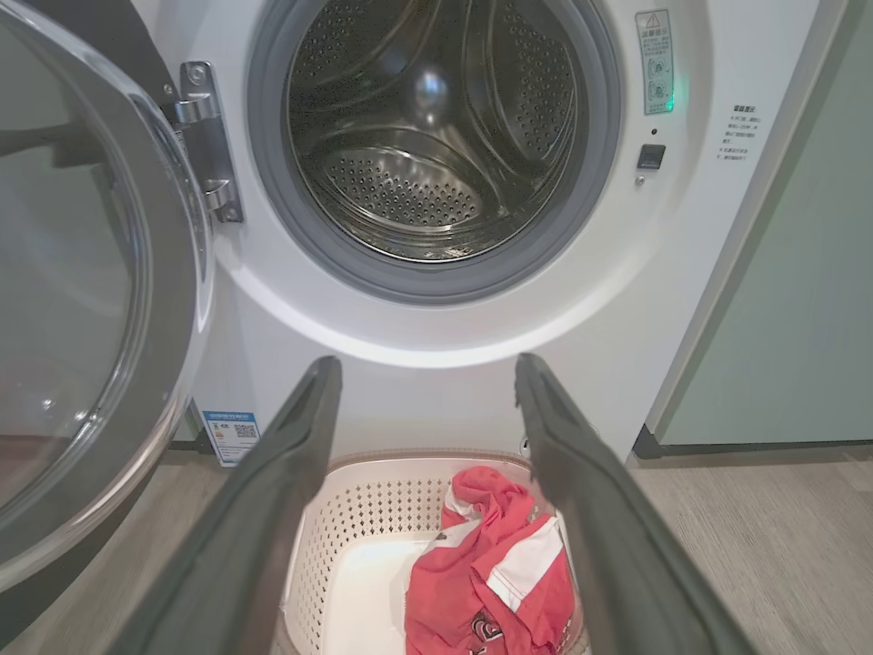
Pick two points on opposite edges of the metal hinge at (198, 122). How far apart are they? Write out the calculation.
Actual span ≈ 14.1 cm
Edges: (185, 62), (220, 221)
Apparent span = sqrt((220 - 185)^2 + (221 - 62)^2) = 163 px
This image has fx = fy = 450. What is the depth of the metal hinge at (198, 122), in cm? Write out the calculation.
Distance from the camera = focal length * actual span / apparent span = 450 * 14.1 / 163 = 38.9 cm
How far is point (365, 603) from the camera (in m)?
0.539
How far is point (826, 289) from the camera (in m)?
0.500
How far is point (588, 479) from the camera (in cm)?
7.3
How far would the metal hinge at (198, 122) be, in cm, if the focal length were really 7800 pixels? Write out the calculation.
Distance from the camera = focal length * actual span / apparent span = 7800 * 14.1 / 163 = 674.7 cm
